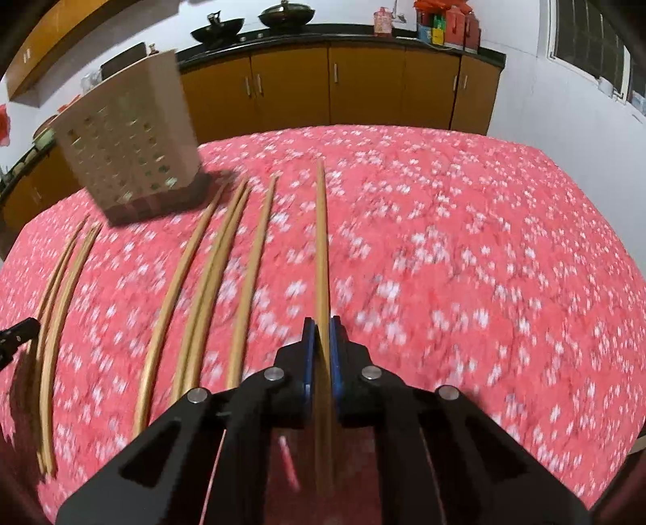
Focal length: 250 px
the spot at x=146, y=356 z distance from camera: 11.9 cm.
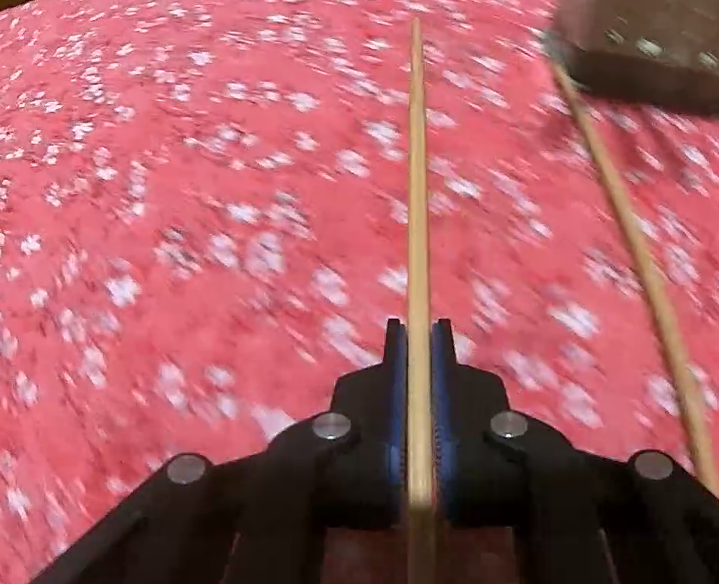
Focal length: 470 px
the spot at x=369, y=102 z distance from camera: 18.7 cm.
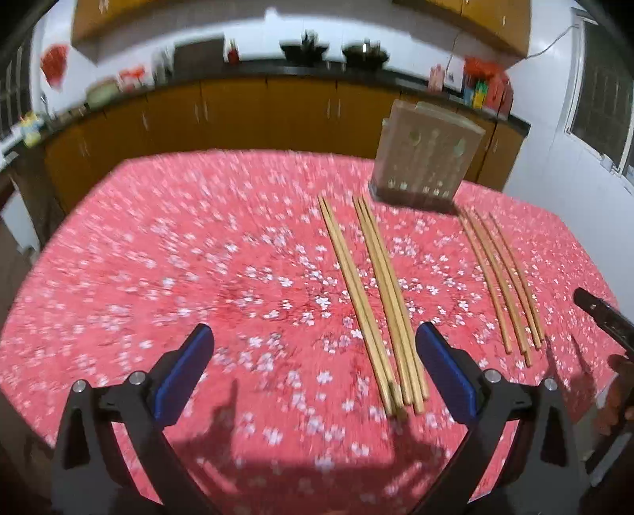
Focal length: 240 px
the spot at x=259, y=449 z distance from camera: 11.8 cm.
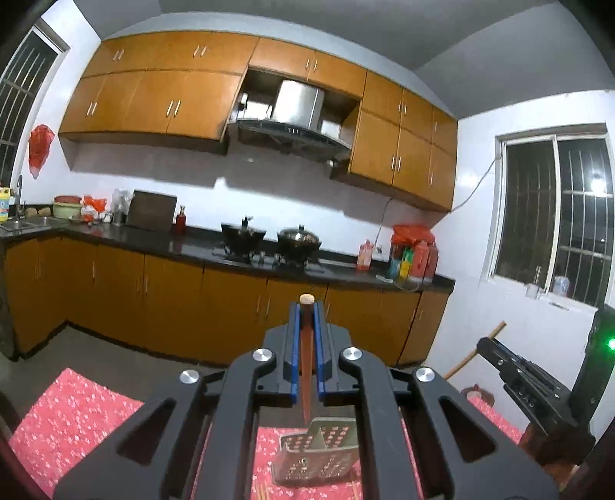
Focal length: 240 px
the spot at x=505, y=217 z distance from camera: 143.0 cm.
